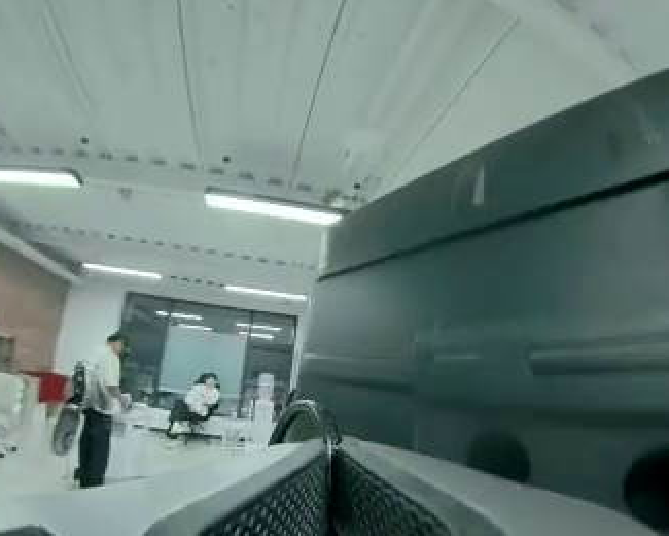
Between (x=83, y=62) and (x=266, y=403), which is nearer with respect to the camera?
(x=83, y=62)

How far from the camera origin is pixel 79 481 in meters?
2.116

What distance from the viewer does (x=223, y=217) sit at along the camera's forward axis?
324.6 centimetres

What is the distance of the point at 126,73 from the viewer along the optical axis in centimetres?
150.0

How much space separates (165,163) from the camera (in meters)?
2.346

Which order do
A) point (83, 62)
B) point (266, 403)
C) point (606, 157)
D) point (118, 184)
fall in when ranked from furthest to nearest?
point (266, 403) > point (118, 184) > point (83, 62) > point (606, 157)

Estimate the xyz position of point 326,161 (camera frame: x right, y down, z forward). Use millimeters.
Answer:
(-62, -788, 2263)

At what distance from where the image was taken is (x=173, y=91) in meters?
1.660

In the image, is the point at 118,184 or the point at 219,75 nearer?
the point at 219,75

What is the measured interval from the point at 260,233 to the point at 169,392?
325.3 centimetres

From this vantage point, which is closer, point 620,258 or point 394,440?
point 620,258

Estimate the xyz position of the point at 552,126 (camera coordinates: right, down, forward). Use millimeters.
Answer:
(206, -137, 249)

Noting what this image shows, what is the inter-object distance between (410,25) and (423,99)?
0.468 metres

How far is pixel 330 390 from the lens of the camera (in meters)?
0.350

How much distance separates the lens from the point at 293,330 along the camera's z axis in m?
5.096

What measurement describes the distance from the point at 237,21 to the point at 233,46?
0.490 ft

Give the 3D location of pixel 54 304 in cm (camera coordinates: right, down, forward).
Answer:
(-496.2, 56.7, 443.1)

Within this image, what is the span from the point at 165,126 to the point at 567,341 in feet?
8.024

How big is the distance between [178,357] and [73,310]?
2.266m

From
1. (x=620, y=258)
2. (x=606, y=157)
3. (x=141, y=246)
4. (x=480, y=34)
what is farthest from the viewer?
(x=141, y=246)

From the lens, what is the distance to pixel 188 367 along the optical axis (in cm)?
474.6

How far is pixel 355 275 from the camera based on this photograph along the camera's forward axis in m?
0.405

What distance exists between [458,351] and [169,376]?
551.5 cm
